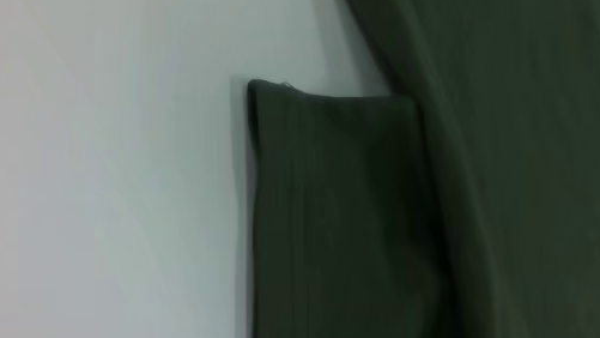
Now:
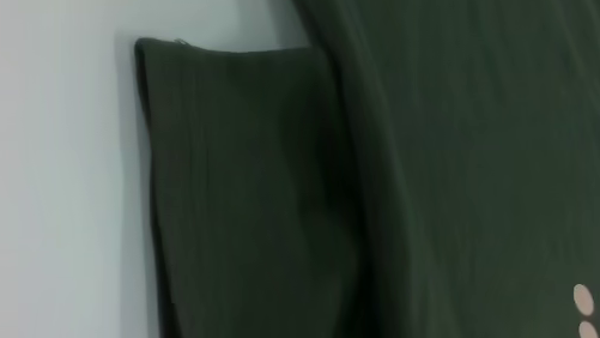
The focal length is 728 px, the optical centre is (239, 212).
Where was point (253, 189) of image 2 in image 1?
[346, 219]
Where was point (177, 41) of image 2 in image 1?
[283, 84]
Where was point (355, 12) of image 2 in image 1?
[436, 64]
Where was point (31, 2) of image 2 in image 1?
[162, 48]
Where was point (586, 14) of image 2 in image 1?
out of view
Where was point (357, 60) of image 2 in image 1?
[441, 107]
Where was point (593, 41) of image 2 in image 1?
out of view
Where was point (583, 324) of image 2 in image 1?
out of view
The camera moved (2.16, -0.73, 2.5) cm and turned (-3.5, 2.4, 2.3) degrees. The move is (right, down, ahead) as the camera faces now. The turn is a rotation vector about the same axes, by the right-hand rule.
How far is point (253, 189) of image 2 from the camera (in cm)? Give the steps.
In image 1: (346, 219)
Lens distortion: small
With the camera's turn undone = (346, 219) rotated by (3.5, -2.4, -2.3) degrees = (314, 171)
Shift in x = 314 - 253 = 61 px
Pixels from centre = 314 - 239 = 75 px
Depth = (focal length * move right - pixels from centre * move ahead) / shift = (728 * 2.16 - 75 * 2.5) / 61 = (1572.48 - 187.5) / 61 = 1384.98 / 61 = 22.7 cm
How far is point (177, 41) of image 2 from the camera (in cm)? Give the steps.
In image 1: (283, 84)
Lens distortion: small
With the camera's turn undone = (283, 84) rotated by (3.5, -2.4, -2.3) degrees = (247, 37)
Shift in x = 247 - 177 = 70 px
Pixels from centre = 247 - 239 = 8 px
Depth = (focal length * move right - pixels from centre * move ahead) / shift = (728 * 2.16 - 8 * 2.5) / 70 = (1572.48 - 20) / 70 = 1552.48 / 70 = 22.2 cm
